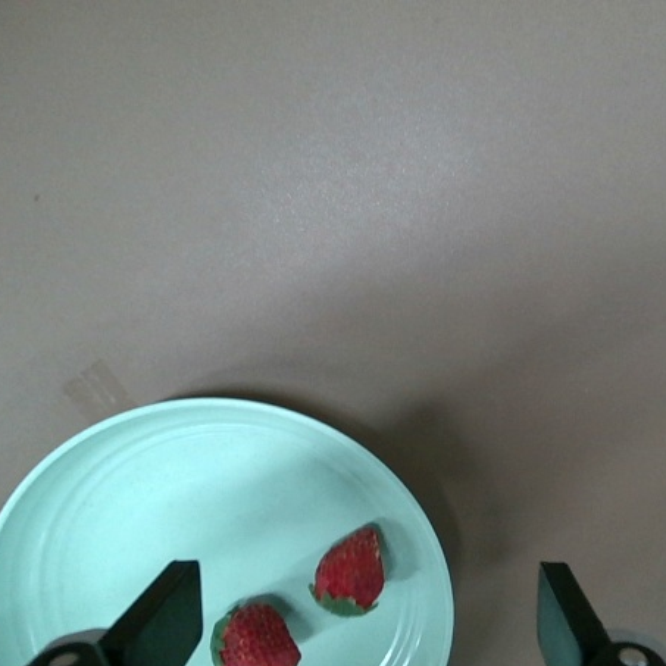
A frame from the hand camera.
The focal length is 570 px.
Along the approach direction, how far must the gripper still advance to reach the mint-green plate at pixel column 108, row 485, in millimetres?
83mm

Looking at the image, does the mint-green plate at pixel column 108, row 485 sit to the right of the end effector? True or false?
false

